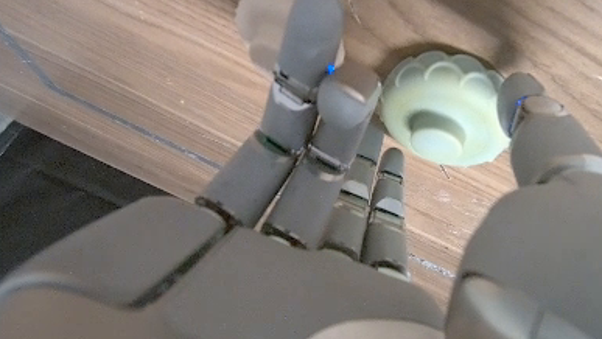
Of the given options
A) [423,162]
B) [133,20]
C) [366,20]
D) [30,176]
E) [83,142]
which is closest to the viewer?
[366,20]

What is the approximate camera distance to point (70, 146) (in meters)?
0.647

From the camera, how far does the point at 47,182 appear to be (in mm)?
654

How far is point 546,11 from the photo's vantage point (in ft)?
0.343

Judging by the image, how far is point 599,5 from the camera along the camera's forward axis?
94mm

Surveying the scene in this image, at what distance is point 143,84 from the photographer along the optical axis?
1.023 ft

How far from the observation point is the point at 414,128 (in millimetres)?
150

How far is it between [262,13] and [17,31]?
283mm

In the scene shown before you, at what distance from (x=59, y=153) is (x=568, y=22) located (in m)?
0.743

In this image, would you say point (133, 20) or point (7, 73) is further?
point (7, 73)

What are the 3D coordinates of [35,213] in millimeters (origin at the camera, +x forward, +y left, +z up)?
(638, 404, -64)

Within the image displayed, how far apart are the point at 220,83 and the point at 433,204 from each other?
17.4 centimetres

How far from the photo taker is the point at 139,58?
0.902 ft

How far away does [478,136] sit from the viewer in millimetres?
142

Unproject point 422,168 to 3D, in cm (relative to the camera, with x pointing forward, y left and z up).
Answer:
(22.0, -8.2, 0.0)

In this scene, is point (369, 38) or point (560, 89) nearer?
point (560, 89)

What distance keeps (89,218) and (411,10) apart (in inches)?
25.09
